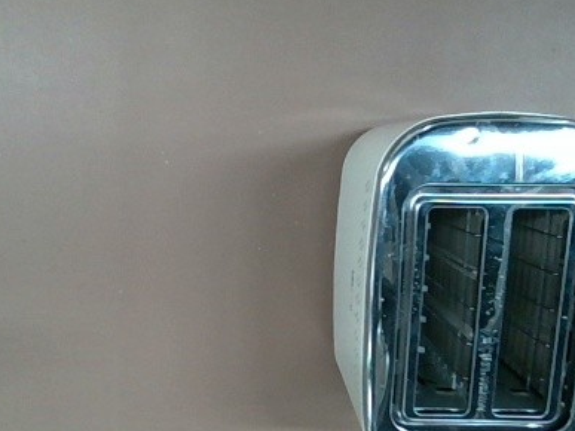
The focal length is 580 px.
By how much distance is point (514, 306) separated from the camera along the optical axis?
43.8cm

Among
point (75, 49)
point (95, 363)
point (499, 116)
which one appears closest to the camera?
point (499, 116)

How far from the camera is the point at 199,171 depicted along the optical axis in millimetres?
539

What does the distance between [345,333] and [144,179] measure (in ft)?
0.765

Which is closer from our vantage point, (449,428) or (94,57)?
(449,428)

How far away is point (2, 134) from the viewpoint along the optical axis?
20.56 inches

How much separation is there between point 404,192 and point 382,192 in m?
0.014

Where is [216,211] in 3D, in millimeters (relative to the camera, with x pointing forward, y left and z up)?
(544, 68, 3)

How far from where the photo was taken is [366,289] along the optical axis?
0.383m

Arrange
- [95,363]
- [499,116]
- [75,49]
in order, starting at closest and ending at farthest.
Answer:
[499,116], [75,49], [95,363]

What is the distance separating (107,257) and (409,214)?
1.002 ft

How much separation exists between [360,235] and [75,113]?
294 millimetres

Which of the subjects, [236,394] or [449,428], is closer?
[449,428]

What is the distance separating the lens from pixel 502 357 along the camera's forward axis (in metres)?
0.441

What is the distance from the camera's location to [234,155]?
1.769 ft

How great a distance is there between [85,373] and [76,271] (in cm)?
10.6

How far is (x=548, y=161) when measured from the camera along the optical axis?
0.371 meters

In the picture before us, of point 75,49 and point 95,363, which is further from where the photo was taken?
point 95,363

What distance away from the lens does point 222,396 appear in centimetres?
56.6

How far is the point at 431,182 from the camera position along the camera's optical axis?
369 mm

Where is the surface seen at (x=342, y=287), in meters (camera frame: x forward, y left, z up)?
(0.486, -0.045, -0.061)

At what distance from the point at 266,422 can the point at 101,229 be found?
25.5 cm

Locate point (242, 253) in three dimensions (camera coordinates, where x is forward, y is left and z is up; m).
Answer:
(0.550, 0.043, -0.037)
